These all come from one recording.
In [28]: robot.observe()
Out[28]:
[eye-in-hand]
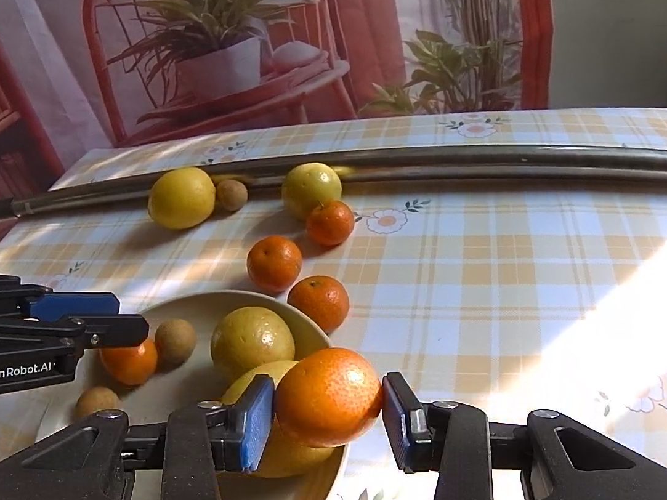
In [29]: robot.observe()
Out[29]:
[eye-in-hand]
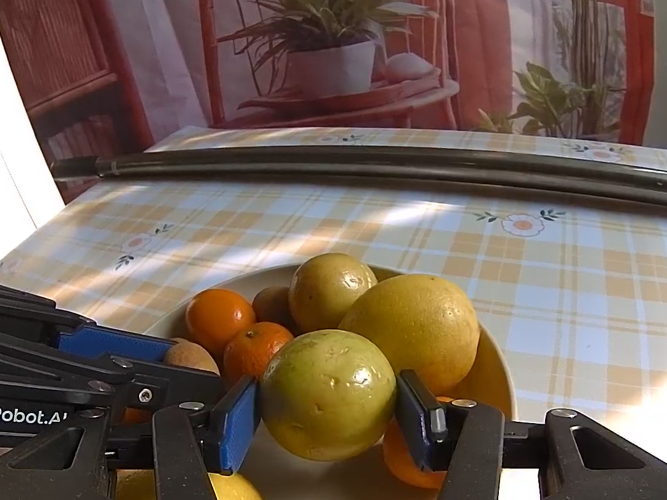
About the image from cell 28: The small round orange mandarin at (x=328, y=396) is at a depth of 129 millimetres.
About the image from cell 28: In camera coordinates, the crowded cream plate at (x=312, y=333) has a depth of 251 millimetres.
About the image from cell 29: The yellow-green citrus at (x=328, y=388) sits 122 millimetres from the camera.
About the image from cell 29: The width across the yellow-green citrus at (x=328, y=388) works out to 38 millimetres.
